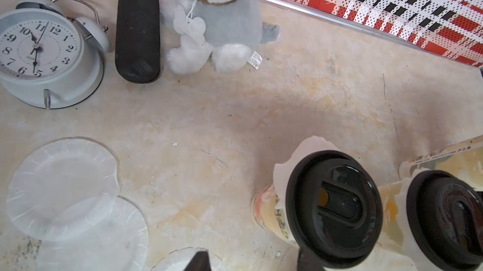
To help someone find the cup, should I tell them to look left of the black lid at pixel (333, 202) in the image? no
If the column index for the cup were accidentally copied from the black lid, would it be too large or too small, with columns numbered left to right? too small
